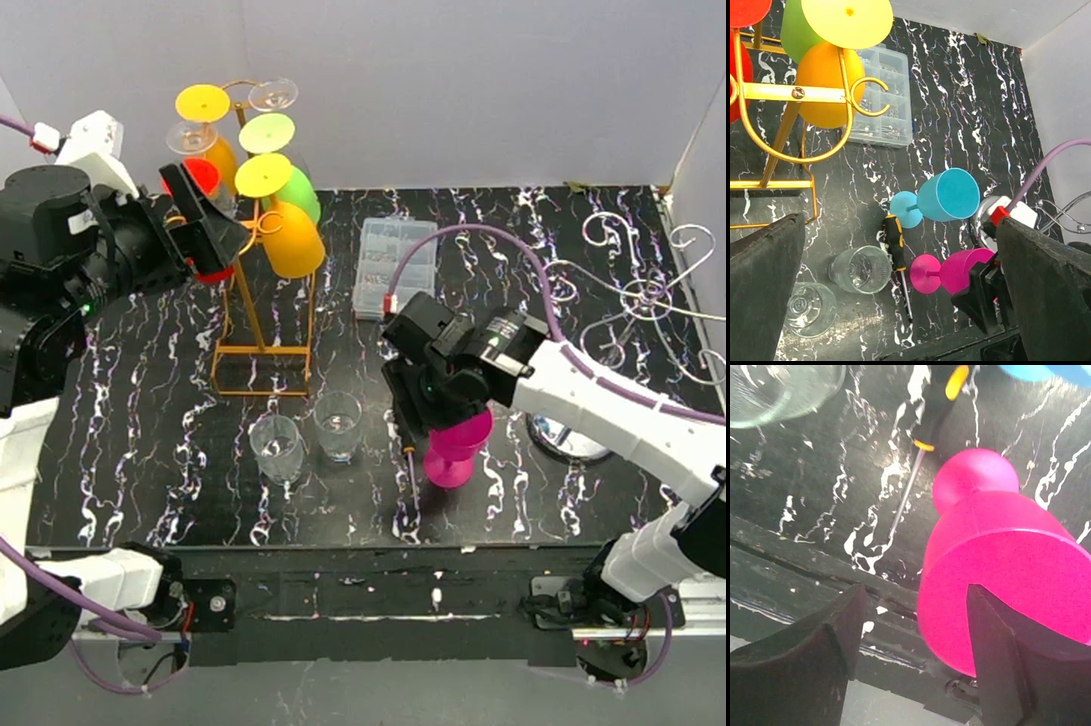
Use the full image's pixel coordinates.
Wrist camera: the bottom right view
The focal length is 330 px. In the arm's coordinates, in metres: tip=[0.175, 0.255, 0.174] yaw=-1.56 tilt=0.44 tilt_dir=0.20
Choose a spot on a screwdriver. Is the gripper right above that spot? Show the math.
Screwdriver: pixel (931, 417)
Where the gripper would land: (924, 492)
Error right in the image ≈ 0.006 m
Error up in the image ≈ 0.064 m
Image right, in the arm's axes = (cos(yaw), sin(yaw)) = (cos(-1.56), sin(-1.56)) = (0.011, -1.000)
Image up, in the arm's axes = (-sin(yaw), cos(yaw)) = (1.000, 0.011)
Move = error right × image right + error up × image up = 0.006 × (0.011, -1.000) + 0.064 × (1.000, 0.011) = (0.064, -0.005) m
Goal = tip + move = (0.175, 0.255) + (0.064, -0.005) = (0.239, 0.250) m
Length of the move = √(0.064² + (-0.005)²) = 0.064 m
Lined up (within 0.02 m)? 0.064 ≥ 0.02, so no
